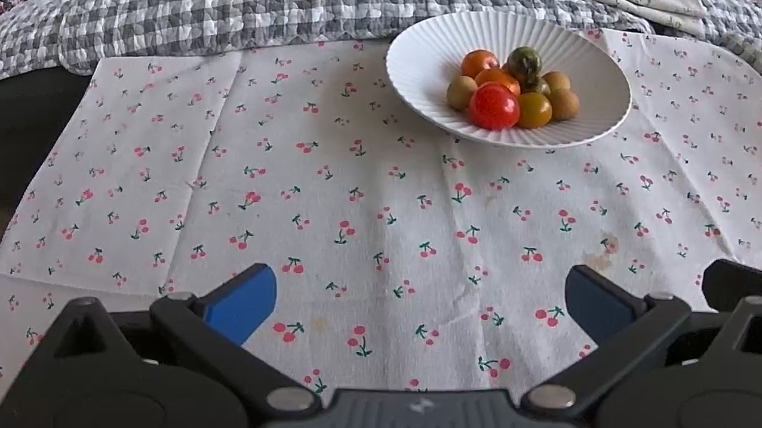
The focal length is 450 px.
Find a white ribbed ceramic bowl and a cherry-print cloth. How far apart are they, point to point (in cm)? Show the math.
White ribbed ceramic bowl: pixel (427, 52), depth ~ 40.0 cm
Cherry-print cloth: pixel (421, 253), depth ~ 27.4 cm
Difference across the image ~ 15.9 cm
Depth difference = 40.0 - 27.4 = 12.6 cm
Distance = sqrt(difference across the image**2 + depth difference**2) = sqrt(15.9**2 + 12.6**2) = 20.3 cm
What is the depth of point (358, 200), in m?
0.305
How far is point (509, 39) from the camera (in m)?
0.431
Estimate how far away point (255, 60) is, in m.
0.435
